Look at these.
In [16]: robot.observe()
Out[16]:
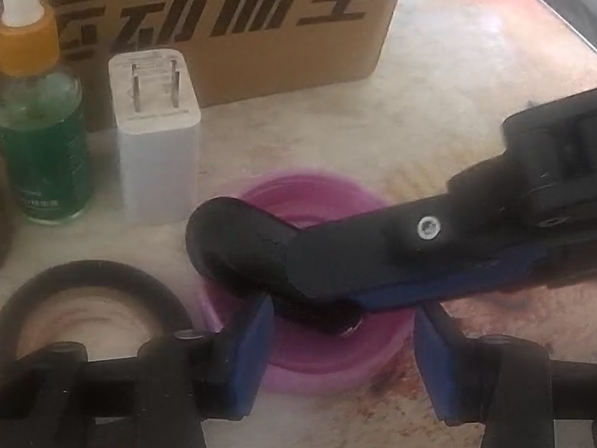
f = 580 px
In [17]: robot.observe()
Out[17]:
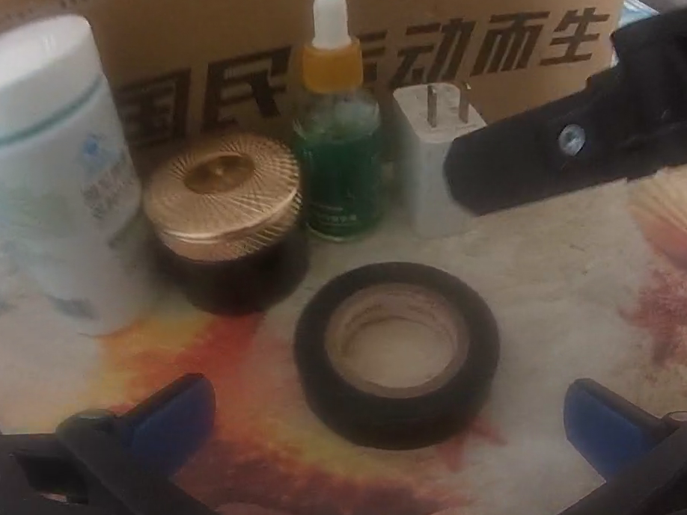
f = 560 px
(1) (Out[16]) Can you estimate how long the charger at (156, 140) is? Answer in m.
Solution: Best guess, 0.059 metres.
